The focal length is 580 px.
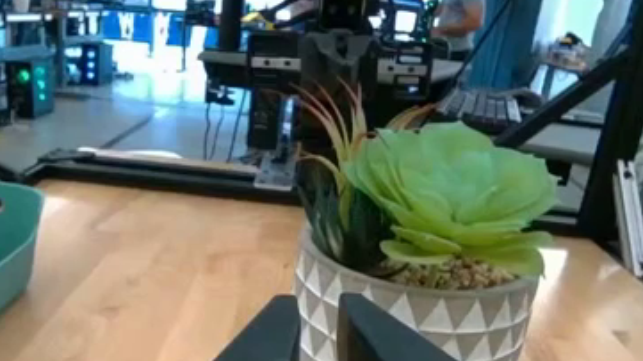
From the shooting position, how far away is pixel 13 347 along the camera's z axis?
0.375m

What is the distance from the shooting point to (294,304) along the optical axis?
100 mm

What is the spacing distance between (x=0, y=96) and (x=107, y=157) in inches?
166.92

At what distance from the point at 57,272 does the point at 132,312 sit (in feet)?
0.322

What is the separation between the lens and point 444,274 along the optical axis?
0.260 meters

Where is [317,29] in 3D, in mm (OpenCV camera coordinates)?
(-5, -158, 623)

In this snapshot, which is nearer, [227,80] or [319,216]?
[319,216]

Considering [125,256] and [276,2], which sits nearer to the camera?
[125,256]

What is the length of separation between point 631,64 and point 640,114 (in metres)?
0.061

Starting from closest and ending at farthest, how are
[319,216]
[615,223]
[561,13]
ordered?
[319,216] → [615,223] → [561,13]

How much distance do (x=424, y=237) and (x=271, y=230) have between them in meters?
0.424

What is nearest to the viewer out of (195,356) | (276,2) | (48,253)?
(195,356)

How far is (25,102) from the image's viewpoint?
4516 mm

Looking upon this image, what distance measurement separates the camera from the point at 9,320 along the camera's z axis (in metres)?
0.406

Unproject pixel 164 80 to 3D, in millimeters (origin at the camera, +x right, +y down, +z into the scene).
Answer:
(-1395, -881, 5094)

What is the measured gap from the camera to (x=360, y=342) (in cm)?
8.6

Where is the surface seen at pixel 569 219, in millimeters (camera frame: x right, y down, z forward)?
(315, 52, 769)

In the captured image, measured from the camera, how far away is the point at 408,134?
0.956ft

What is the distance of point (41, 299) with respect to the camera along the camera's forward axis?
44.1 cm

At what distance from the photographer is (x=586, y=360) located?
0.466m

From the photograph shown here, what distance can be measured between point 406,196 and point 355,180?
0.092ft

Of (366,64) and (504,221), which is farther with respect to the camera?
(366,64)

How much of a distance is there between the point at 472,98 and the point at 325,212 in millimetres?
1015
